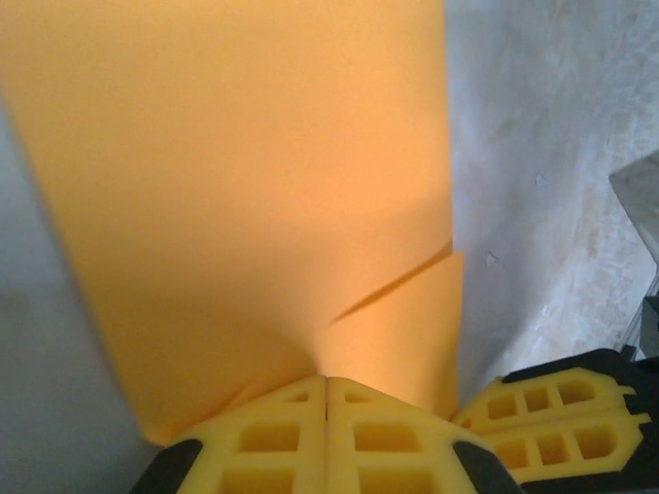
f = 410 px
As far as I can tell, the spot at (506, 322) is 174 millimeters from the camera.
The spot at (545, 132) sits 172 millimeters from the camera.
The spot at (554, 174) is at a depth of 189 millimeters.
Between the spot at (288, 72) and the spot at (506, 322), the distance is 145 millimeters.
